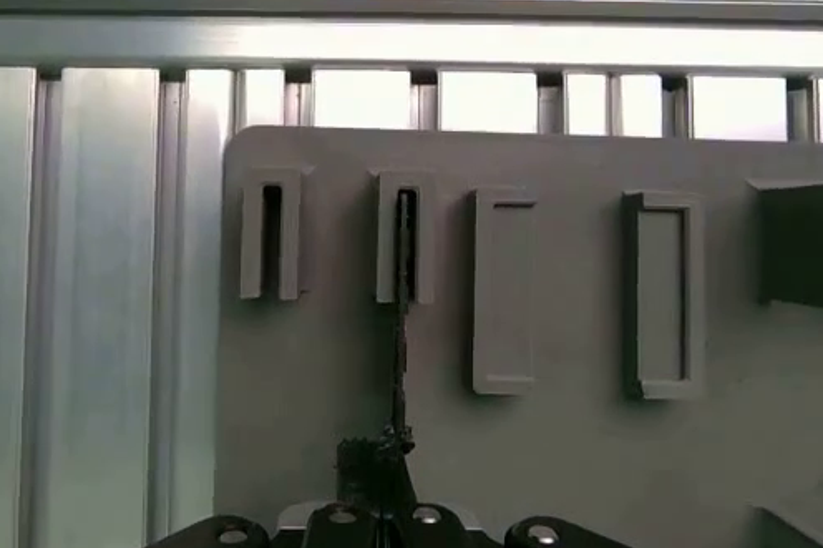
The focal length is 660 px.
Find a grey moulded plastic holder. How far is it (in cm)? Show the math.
Location: (664, 259)
Opposite edges: (664, 193), (664, 399)
Size in pixels = 399 - 193 = 206 px
Real size ~ 5.8 cm
Depth = focal length * real size / size in pixels = 660 * 5.8 / 206 = 18.6 cm
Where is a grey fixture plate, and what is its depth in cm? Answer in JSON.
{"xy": [649, 406], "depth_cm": 19.4}
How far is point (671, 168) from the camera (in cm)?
19.8
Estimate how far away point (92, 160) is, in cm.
20.5
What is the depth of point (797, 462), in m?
0.193
